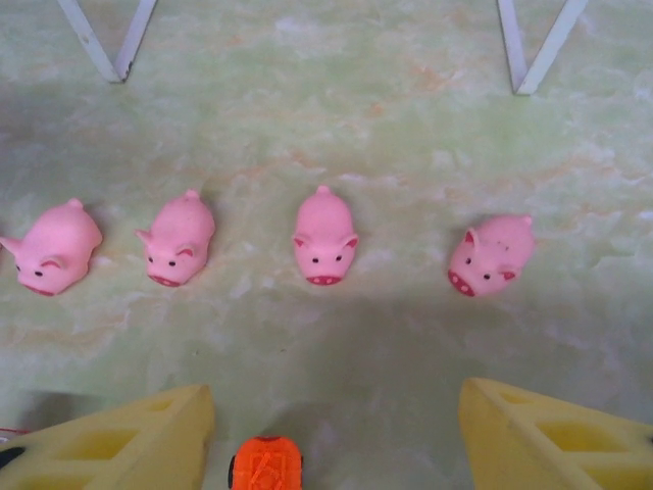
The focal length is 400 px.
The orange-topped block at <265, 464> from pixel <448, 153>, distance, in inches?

7.9 in

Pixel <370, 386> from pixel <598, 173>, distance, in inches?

7.6 in

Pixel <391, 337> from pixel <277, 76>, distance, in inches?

7.7 in

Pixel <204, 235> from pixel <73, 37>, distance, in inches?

8.6 in

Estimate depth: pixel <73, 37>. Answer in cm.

29.5 cm

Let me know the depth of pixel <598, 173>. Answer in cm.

24.5 cm

